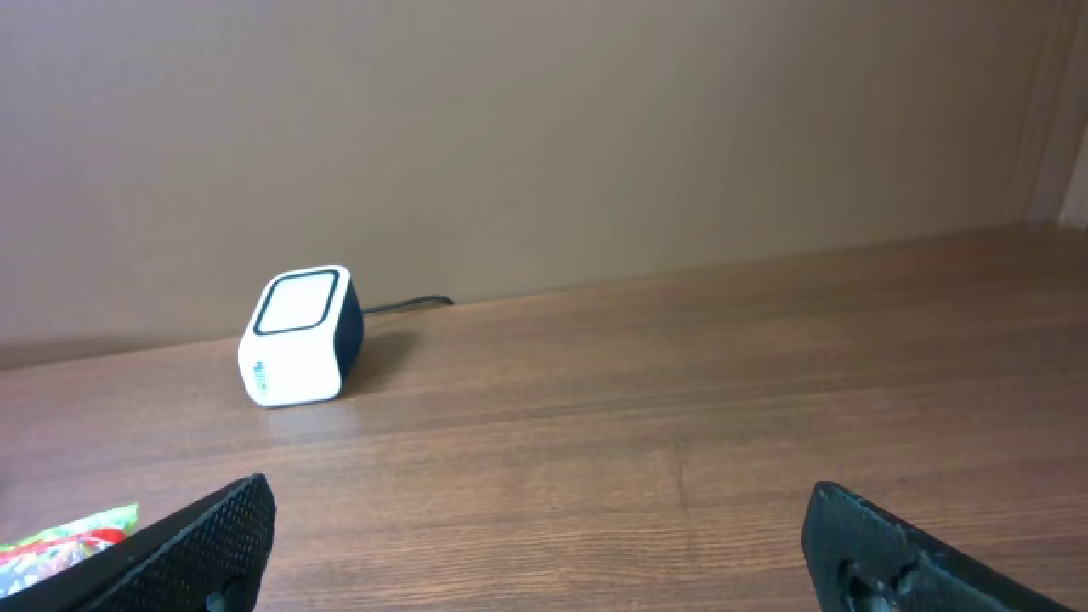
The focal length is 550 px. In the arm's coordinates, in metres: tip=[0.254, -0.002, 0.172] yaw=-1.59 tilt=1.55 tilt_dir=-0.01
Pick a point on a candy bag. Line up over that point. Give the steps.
Candy bag: at (60, 539)
Going straight down, the gripper lands: below the image
Error right in the image: about -0.329 m
Error up in the image: about 0.171 m
Image right, in the arm's axes = (cos(yaw), sin(yaw)) = (cos(-1.59), sin(-1.59)) = (-0.019, -1.000)
Image up, in the arm's axes = (-sin(yaw), cos(yaw)) = (1.000, -0.019)
Move = error right * image right + error up * image up = -0.329 * (-0.019, -1.000) + 0.171 * (1.000, -0.019) = (0.177, 0.326) m
Goal = tip + move = (0.254, -0.002) + (0.177, 0.326) = (0.431, 0.324) m
Distance to move = sqrt(0.177^2 + 0.326^2) = 0.371 m
Lined up before the move (within 0.02 m)? 0.371 >= 0.02, so no
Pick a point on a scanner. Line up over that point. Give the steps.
Scanner: at (303, 335)
Going straight down, the gripper lands: below the image
Error right in the image: about -0.232 m
Error up in the image: about 0.349 m
Image right, in the arm's axes = (cos(yaw), sin(yaw)) = (cos(-1.59), sin(-1.59)) = (-0.019, -1.000)
Image up, in the arm's axes = (-sin(yaw), cos(yaw)) = (1.000, -0.019)
Move = error right * image right + error up * image up = -0.232 * (-0.019, -1.000) + 0.349 * (1.000, -0.019) = (0.353, 0.225) m
Goal = tip + move = (0.254, -0.002) + (0.353, 0.225) = (0.607, 0.223) m
Distance to move = sqrt(0.353^2 + 0.225^2) = 0.419 m
Lined up before the move (within 0.02 m)? 0.419 >= 0.02, so no
